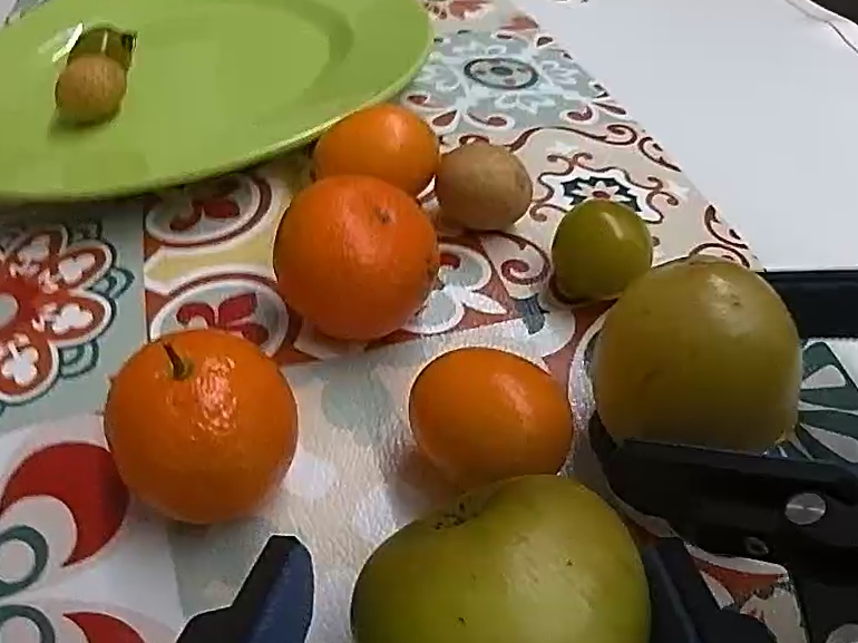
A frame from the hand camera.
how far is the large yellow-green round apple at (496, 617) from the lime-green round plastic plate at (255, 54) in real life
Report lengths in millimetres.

258

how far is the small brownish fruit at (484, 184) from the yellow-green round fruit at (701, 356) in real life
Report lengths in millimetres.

87

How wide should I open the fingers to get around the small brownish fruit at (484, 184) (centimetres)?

2.8

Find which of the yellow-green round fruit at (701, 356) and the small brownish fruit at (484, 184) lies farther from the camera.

small brownish fruit

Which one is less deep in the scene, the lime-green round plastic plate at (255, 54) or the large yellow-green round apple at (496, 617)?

large yellow-green round apple

